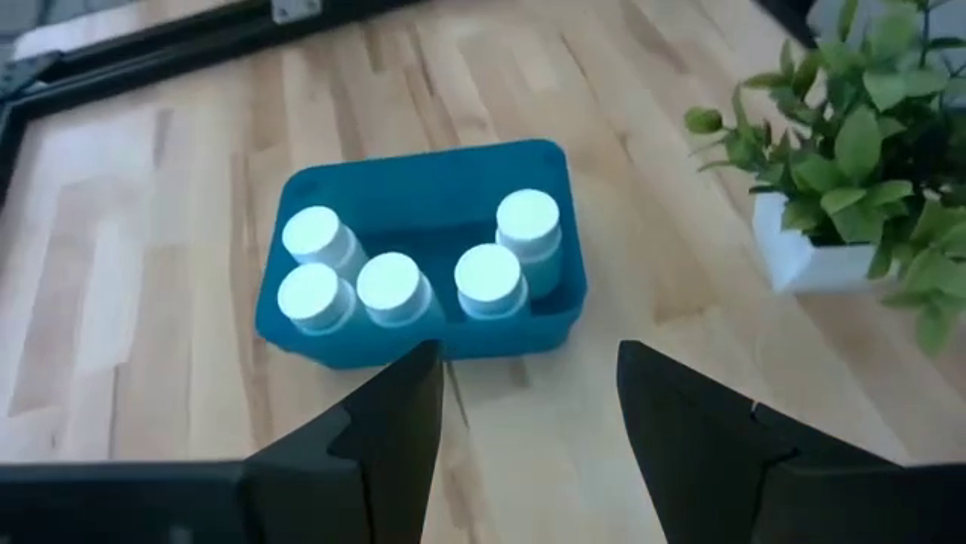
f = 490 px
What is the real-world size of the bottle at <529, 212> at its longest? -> 7 cm
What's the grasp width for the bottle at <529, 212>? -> 3 cm
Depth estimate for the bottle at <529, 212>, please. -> 28 cm
